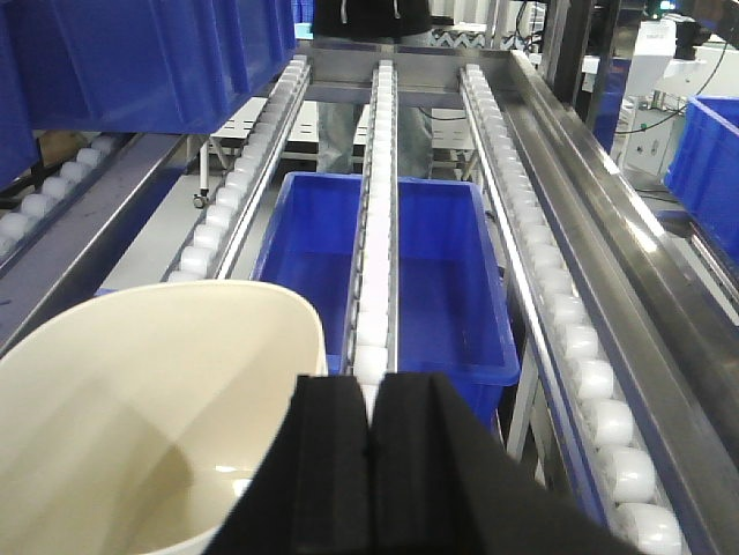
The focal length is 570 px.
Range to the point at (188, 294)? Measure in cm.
26 centimeters

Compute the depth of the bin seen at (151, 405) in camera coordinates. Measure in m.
0.28 meters

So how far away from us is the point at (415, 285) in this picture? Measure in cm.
100 centimeters

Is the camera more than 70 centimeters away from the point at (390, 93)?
Yep

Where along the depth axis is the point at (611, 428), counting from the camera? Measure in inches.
13 inches

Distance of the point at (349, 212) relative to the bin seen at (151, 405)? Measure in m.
0.79 meters

